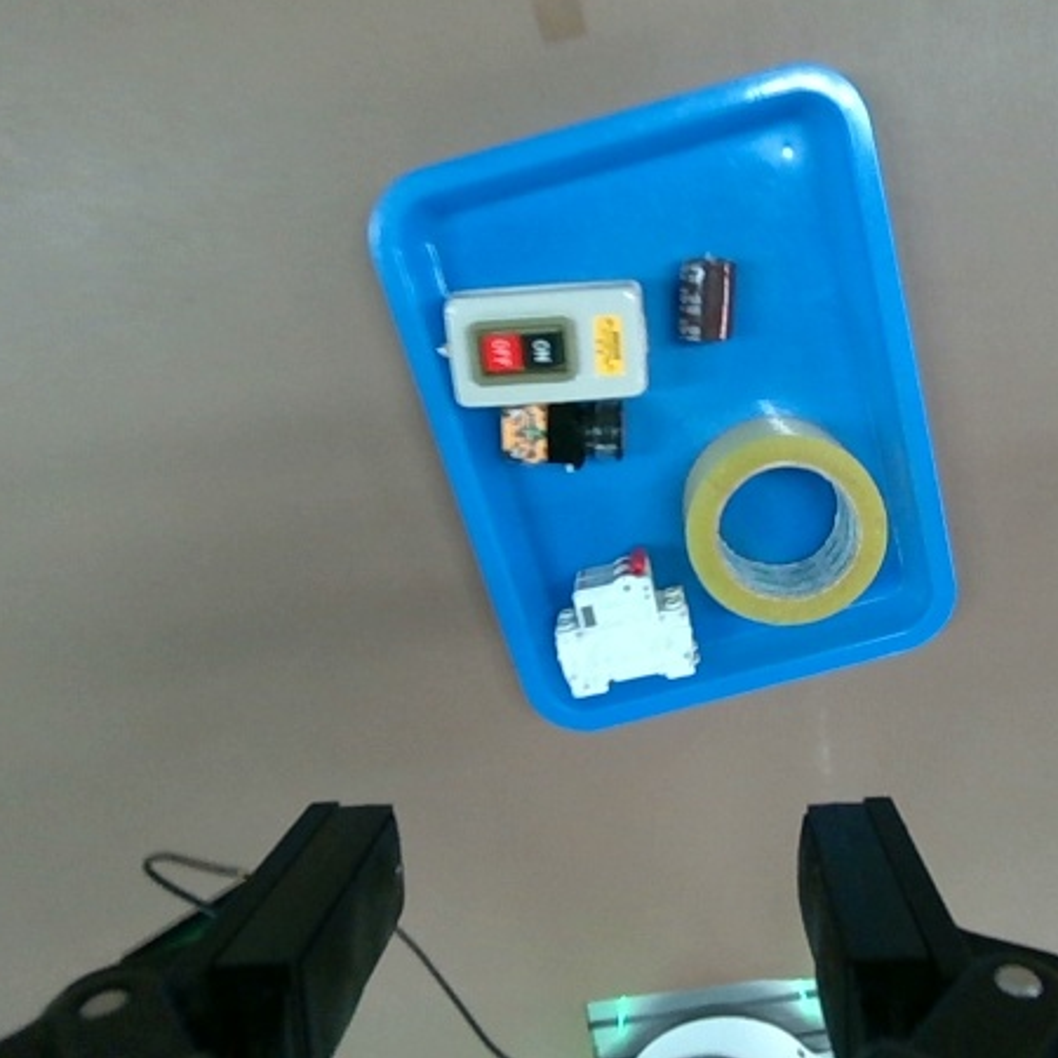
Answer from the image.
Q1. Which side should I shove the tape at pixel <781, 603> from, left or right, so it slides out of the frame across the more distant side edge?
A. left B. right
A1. B.

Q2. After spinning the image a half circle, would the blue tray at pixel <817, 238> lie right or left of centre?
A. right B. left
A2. B.

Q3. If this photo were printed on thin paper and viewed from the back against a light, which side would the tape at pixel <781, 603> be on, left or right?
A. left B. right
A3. A.

